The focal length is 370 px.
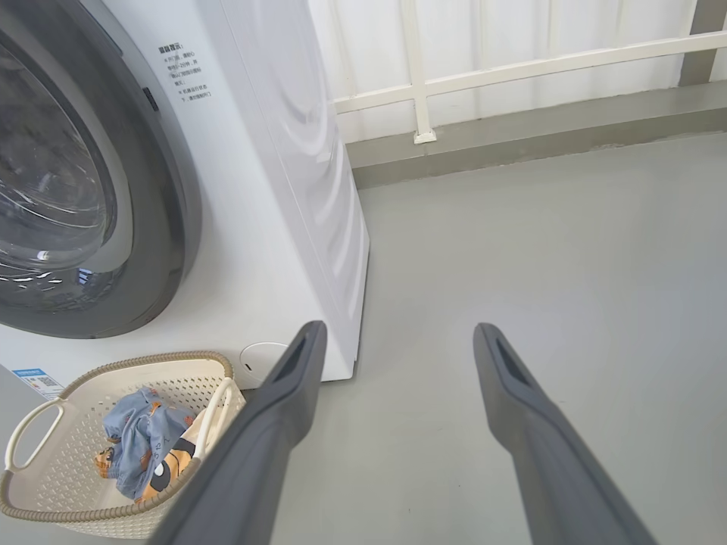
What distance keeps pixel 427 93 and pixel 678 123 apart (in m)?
0.70

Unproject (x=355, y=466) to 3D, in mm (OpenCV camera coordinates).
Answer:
(-11, 257, 501)

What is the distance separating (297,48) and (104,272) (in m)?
0.38

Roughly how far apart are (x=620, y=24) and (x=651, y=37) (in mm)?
118

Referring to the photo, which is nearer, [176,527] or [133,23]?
[176,527]

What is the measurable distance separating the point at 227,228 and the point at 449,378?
1.245ft

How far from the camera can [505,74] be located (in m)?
1.05

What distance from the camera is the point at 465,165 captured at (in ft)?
3.65

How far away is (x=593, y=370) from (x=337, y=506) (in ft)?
1.29

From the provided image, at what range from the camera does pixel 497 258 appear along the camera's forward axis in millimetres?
766

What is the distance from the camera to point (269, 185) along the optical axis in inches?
15.43

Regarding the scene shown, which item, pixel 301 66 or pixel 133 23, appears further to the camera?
pixel 301 66

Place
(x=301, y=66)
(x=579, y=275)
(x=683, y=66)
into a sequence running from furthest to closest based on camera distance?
(x=683, y=66) → (x=579, y=275) → (x=301, y=66)

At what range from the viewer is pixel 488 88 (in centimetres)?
117.7

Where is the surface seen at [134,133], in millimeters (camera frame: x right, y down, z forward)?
(-189, -115, 319)

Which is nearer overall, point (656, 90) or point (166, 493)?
point (166, 493)

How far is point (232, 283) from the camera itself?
47.8 cm

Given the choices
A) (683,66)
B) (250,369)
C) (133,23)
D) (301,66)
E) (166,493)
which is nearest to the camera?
(133,23)

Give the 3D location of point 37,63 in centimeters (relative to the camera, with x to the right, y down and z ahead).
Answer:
(-26.3, -16.9, 30.5)

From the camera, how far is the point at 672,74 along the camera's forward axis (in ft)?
3.52

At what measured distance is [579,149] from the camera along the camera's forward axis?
1.04m

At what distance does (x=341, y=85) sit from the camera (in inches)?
44.95

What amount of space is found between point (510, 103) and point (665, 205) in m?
0.62
